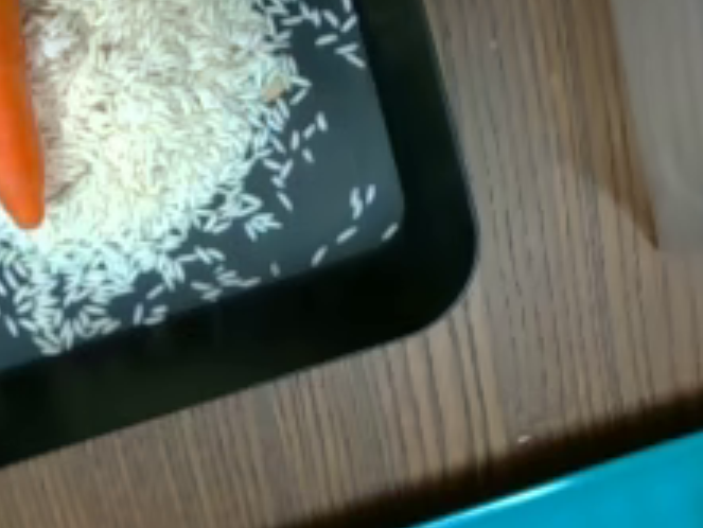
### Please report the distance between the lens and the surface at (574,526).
Looking through the camera, the surface at (574,526) is about 35.1cm away.

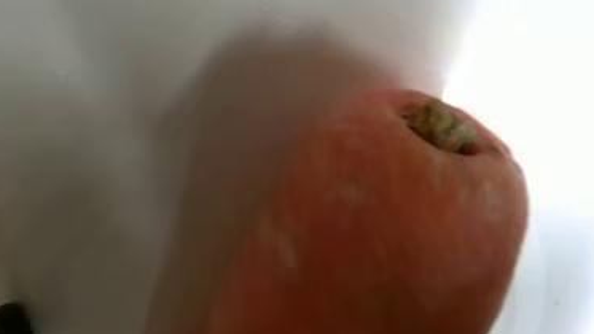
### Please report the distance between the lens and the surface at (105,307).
Looking through the camera, the surface at (105,307) is about 9.0cm away.

